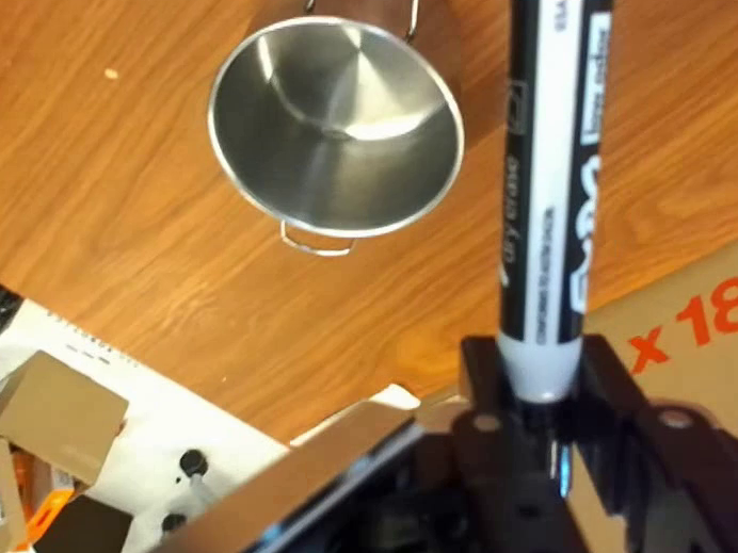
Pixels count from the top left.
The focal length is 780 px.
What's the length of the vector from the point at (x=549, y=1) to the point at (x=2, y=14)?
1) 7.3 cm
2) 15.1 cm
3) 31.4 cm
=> 3
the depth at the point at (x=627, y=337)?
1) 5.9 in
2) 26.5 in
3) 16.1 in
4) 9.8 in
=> 3
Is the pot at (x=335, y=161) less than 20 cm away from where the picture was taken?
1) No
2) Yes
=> 1
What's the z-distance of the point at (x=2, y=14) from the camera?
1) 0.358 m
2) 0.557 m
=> 1
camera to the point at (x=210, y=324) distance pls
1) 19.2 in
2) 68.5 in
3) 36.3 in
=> 1
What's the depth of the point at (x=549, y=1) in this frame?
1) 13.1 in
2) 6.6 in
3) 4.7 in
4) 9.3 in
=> 3
